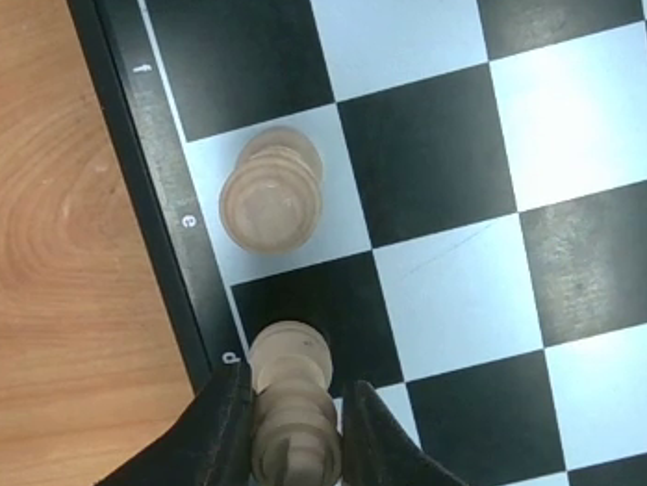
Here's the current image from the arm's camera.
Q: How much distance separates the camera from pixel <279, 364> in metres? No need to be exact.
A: Approx. 0.16 m
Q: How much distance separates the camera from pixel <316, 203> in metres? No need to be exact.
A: Approx. 0.13 m
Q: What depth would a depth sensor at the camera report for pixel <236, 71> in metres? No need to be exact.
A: Approx. 0.16 m
